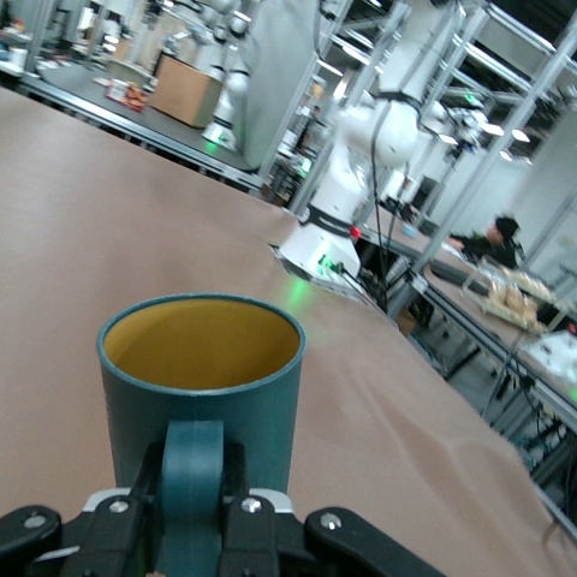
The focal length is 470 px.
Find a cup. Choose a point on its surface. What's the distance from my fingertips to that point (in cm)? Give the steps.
Where the fingertips would meet: pixel (194, 469), depth ~ 16.4 cm
Cup: pixel (202, 379), depth ~ 20.4 cm
Ahead = object depth - fingertip depth = 20.4 - 16.4 = 4.0 cm
Right of the fingertips ~ 0.1 cm
Down from the fingertips ~ -2.5 cm
Straight-line distance = sqrt(ahead**2 + right**2 + down**2) = sqrt(4.0**2 + 0.1**2 + (-2.5)**2) = 4.7 cm
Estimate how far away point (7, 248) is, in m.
0.597
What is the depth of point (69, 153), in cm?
115.0
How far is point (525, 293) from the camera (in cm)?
193.2
